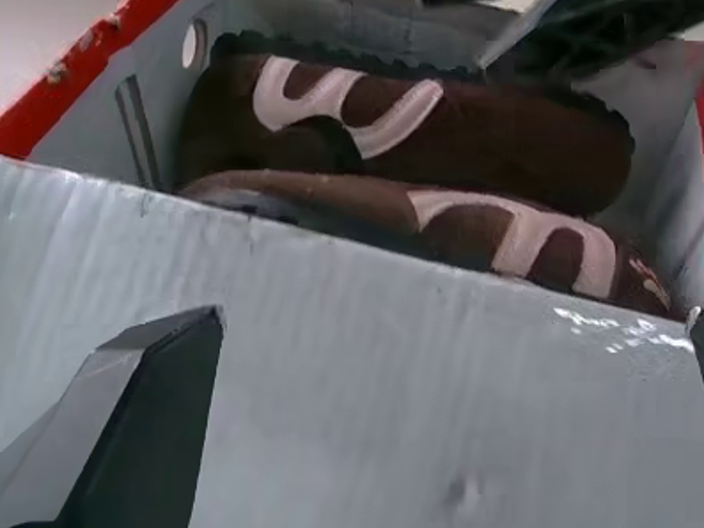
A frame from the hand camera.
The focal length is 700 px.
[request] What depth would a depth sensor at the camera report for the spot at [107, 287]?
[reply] Maybe 0.136 m.
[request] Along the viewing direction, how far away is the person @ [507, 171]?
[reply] No person in view, so I can't say.
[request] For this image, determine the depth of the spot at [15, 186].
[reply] Roughly 0.141 m from the viewpoint.
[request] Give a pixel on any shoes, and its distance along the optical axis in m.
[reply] [417, 137], 0.204 m
